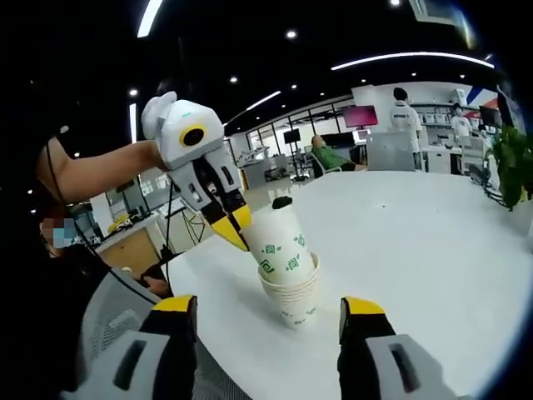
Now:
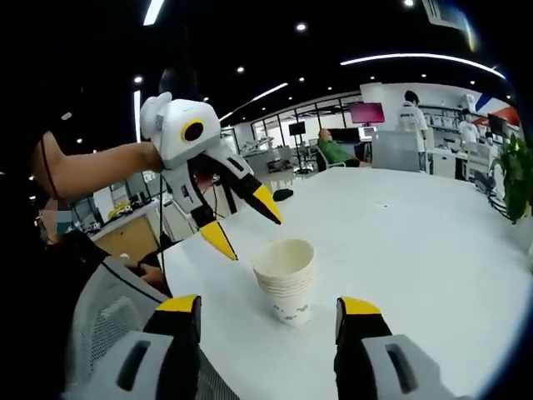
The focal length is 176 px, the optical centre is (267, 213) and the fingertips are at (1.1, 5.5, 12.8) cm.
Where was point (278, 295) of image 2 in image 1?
[285, 300]
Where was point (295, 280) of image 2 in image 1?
[301, 284]
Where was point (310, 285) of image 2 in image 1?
[316, 288]
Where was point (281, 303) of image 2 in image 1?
[288, 308]
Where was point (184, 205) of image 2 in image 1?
[193, 203]
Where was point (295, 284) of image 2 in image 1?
[301, 288]
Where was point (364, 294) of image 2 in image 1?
[367, 295]
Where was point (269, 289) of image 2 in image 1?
[275, 295]
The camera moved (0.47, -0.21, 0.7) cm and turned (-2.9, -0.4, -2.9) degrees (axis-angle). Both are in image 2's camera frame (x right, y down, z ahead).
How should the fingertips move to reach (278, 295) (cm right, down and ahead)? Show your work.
In image 1: (285, 300)
Lens distortion: small
Corrected for the turn = (285, 300) rotated by (2.9, 0.4, 2.9) degrees = (282, 290)
Disparity in y = 290 - 295 = -5 px, too small to triangulate
Depth by eye ≈ 17.8 cm
Right of the camera ≈ 1.2 cm
Down from the camera ≈ 8.9 cm
Offset = (right, down, depth) - fingertips = (1.2, 8.9, 17.8) - (1.1, 5.5, 12.8) = (0.1, 3.4, 5.0) cm
Would the fingertips close on that exact spot? no
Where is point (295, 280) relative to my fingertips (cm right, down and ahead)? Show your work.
In image 1: (301, 284)
Lens distortion: small
Corrected for the turn = (301, 284) rotated by (2.9, 0.4, 2.9) degrees = (298, 276)
Disparity in y = 276 - 280 = -4 px, too small to triangulate
Depth by eye ≈ 16.7 cm
Right of the camera ≈ 2.8 cm
Down from the camera ≈ 6.7 cm
Offset = (right, down, depth) - fingertips = (2.8, 6.7, 16.7) - (1.1, 5.5, 12.8) = (1.7, 1.2, 3.9) cm
Would the fingertips close on that exact spot? no
